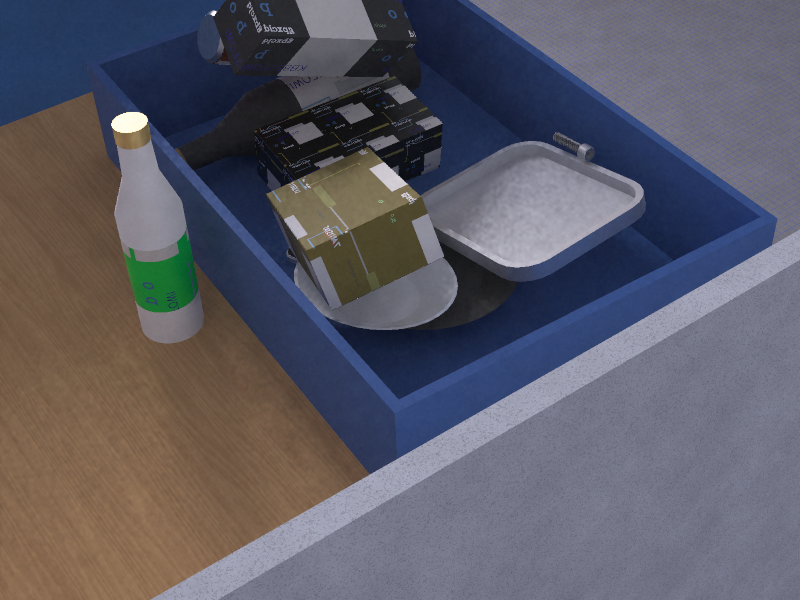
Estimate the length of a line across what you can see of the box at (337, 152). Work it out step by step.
True span ≈ 19.2 cm
Opposite edges: (264, 181), (434, 115)
Span in the image = √((434 - 264)² + (181 - 115)²) = 182 px
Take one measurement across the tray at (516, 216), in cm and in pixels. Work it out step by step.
True span ≈ 16.9 cm
Opposite edges: (456, 250), (602, 168)
Span in the image = √((602 - 456)² + (250 - 168)²) = 167 px
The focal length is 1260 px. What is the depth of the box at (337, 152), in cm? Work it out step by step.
Distance = focal length · true span / span in the image = 1260 · 19.2 / 182 = 132.9 cm
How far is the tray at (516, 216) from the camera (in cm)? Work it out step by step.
Distance = focal length · true span / span in the image = 1260 · 16.9 / 167 = 127.5 cm
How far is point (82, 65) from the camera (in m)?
1.624
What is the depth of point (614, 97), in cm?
280.4
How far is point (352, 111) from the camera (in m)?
1.333
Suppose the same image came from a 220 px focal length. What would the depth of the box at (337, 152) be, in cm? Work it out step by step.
Distance = focal length · true span / span in the image = 220 · 19.2 / 182 = 23.2 cm
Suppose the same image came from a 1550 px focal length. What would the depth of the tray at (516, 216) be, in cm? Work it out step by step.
Distance = focal length · true span / span in the image = 1550 · 16.9 / 167 = 156.9 cm
